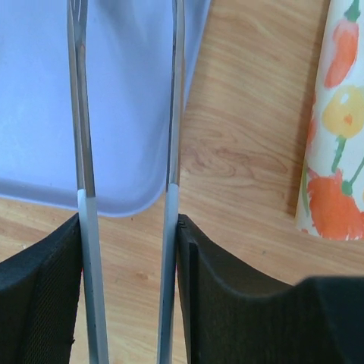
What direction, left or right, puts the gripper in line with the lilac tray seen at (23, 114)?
left
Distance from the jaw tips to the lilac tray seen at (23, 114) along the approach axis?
89 millimetres
